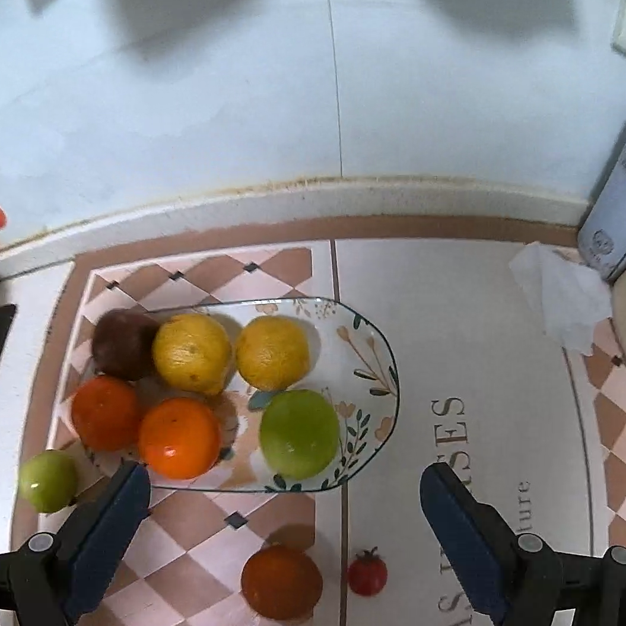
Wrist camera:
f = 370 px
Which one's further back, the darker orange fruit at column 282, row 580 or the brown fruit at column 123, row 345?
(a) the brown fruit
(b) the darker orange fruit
a
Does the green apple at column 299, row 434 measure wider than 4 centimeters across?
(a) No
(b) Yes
b
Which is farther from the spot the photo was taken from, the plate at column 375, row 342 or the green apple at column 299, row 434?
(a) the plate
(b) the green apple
a
